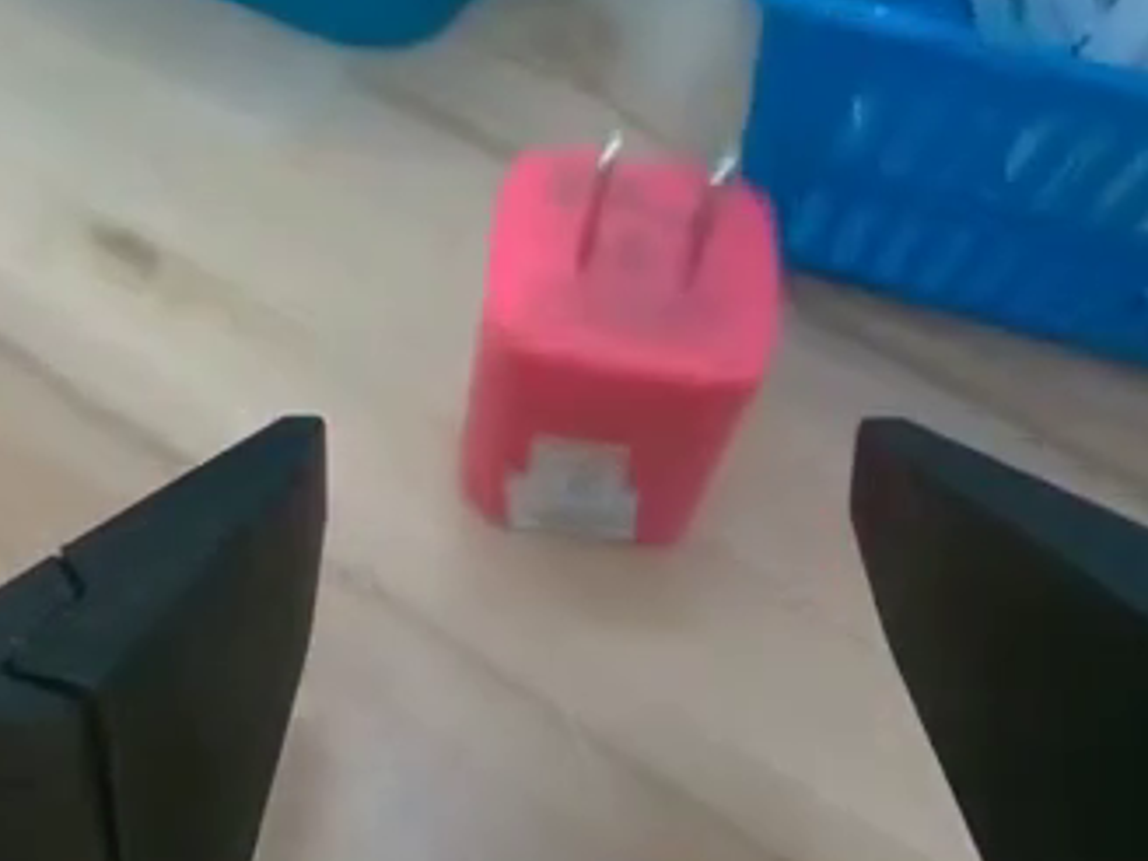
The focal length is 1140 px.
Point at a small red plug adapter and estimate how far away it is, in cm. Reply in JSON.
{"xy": [628, 341], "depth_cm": 12.7}
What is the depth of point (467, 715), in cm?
13.5
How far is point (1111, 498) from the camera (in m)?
0.166
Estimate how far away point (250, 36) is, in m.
0.218
